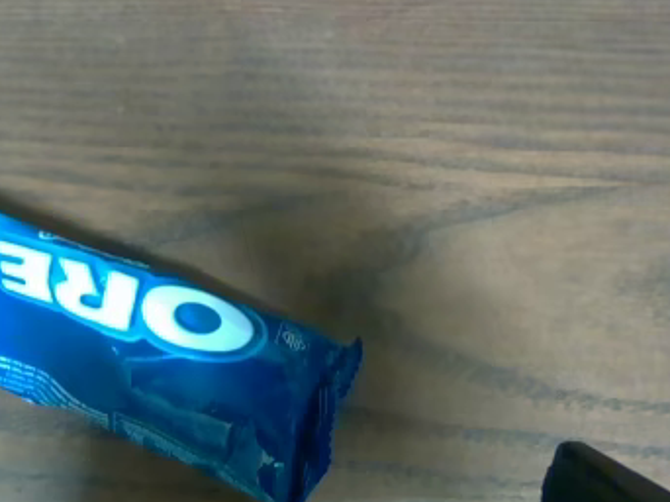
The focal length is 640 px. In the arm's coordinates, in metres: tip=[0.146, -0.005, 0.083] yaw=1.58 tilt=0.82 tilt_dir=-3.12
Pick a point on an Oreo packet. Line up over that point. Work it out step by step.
Oreo packet: at (212, 379)
Spot straight below the gripper: (243, 481)
Error right in the picture ≈ -0.008 m
Error up in the picture ≈ 0.024 m
Picture right, in the arm's axes = (cos(yaw), sin(yaw)) = (cos(1.58), sin(1.58)) = (-0.009, 1.000)
Picture up, in the arm's axes = (-sin(yaw), cos(yaw)) = (-1.000, -0.009)
Move = error right × picture right + error up × picture up = -0.008 × (-0.009, 1.000) + 0.024 × (-1.000, -0.009) = (-0.024, -0.008) m
Target = tip + move = (0.146, -0.005) + (-0.024, -0.008) = (0.122, -0.013) m
Distance to move = √((-0.024)² + (-0.008)²) = 0.025 m
Already lined up (within 0.02 m)? 0.025 ≥ 0.02, so no
